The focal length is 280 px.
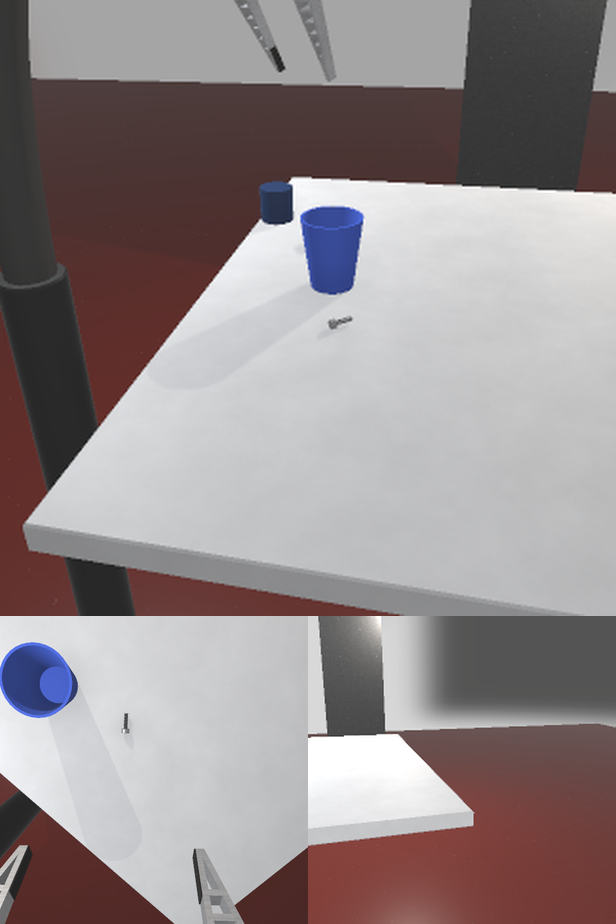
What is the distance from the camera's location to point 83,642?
37.9 centimetres

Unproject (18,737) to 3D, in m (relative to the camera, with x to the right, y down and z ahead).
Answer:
(-0.197, -0.046, 0.404)

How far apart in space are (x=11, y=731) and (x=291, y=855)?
1.591 ft

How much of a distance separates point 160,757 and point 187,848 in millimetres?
159

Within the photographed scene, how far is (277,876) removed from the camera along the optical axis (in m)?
1.244

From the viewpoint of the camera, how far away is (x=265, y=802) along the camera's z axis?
45.4cm

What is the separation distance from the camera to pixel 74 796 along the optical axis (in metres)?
0.431

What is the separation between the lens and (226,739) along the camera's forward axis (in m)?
0.425

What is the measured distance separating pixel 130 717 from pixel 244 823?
246 mm

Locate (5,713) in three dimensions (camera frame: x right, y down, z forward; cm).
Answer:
(-21.2, -8.0, 39.4)

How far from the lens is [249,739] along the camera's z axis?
0.427 metres

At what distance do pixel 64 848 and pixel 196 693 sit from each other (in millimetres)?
960

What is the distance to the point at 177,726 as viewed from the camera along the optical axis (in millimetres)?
415

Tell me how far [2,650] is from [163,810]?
32.4 cm

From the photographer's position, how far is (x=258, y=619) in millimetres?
387

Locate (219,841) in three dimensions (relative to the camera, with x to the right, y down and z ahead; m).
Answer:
(0.106, 0.117, 0.466)

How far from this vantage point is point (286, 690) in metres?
0.413
